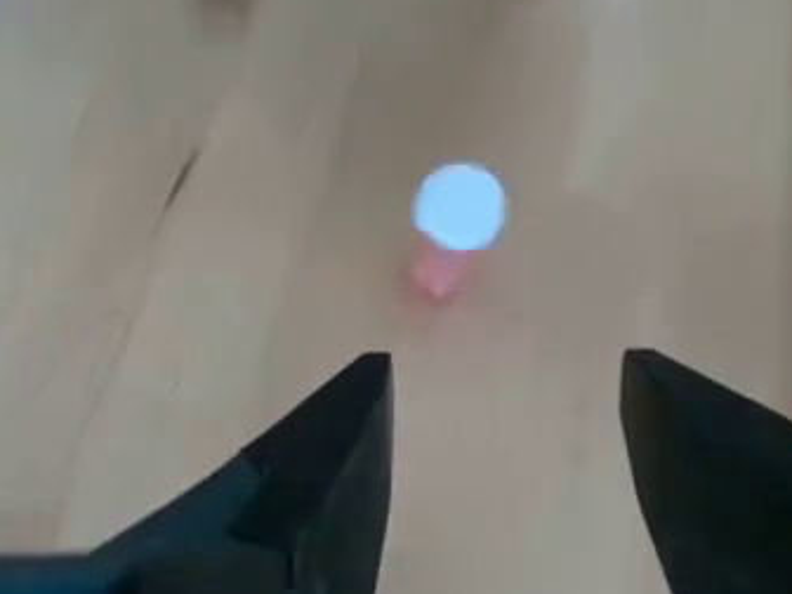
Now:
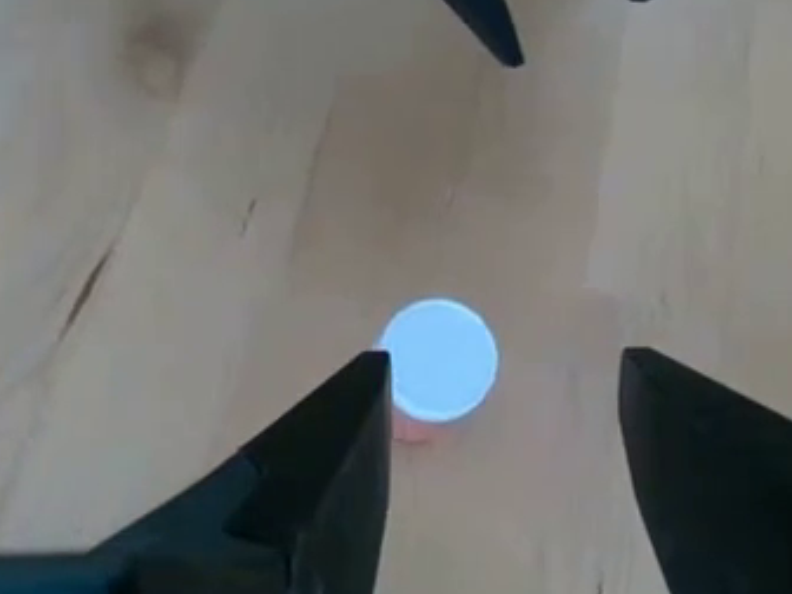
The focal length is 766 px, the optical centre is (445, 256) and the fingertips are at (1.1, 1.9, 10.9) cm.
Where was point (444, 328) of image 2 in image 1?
[464, 178]
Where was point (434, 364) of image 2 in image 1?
[456, 200]
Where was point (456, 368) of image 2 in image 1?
[476, 202]
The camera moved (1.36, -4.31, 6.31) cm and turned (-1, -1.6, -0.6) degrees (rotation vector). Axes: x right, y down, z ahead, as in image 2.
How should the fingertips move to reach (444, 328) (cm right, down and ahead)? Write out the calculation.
In image 1: (464, 178)
Lens distortion: small
With the camera's turn undone = (464, 178) rotated by (1, 1.6, 0.6) degrees = (486, 165)
Shift in y = 165 − 328 = -163 px
Pixels from centre = 165 − 256 = -91 px
Depth = (focal length × move down − pixels from centre × move ahead) / shift = (766 × (-4.31) − (-91) × 6.31) / (-163) = (-3301.46 − (-574.21)) / (-163) = -2727.25 / (-163) = 16.7 cm
Right of the camera = (x − centre x) × depth / focal length = (444 − 445) × 16.7 / 766 = 0.0 cm
Down from the camera = (y − centre y) × depth / focal length = (328 − 256) × 16.7 / 766 = 1.6 cm
From the fingertips = (right, down, depth) − fingertips = (0.0, 1.6, 16.7) − (1.1, 1.9, 10.9) = (-1.1, -0.3, 5.8) cm
Is that point where the fingertips would close? no
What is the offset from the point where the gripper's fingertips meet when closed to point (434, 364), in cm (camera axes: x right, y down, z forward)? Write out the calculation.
In image 1: (456, 200)
Lens distortion: small
With the camera's turn undone = (456, 200) rotated by (1, 1.6, 0.6) degrees = (478, 187)
Shift in y = 187 − 364 = -177 px
Pixels from centre = 187 − 256 = -69 px
Depth = (focal length × move down − pixels from centre × move ahead) / shift = (766 × (-4.31) − (-69) × 6.31) / (-177) = (-3301.46 − (-435.39)) / (-177) = -2866.07 / (-177) = 16.2 cm
Right of the camera = (x − centre x) × depth / focal length = (434 − 445) × 16.2 / 766 = -0.2 cm
Down from the camera = (y − centre y) × depth / focal length = (364 − 256) × 16.2 / 766 = 2.3 cm
From the fingertips = (right, down, depth) − fingertips = (-0.2, 2.3, 16.2) − (1.1, 1.9, 10.9) = (-1.3, 0.4, 5.3) cm
Is that point where the fingertips would close? no
